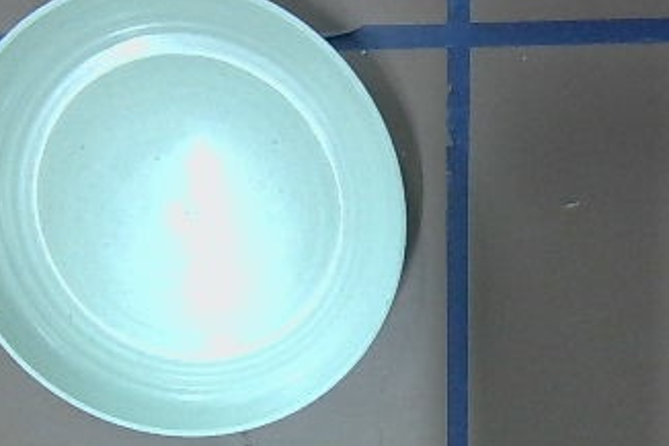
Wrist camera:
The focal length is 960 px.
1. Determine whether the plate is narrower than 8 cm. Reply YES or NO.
NO
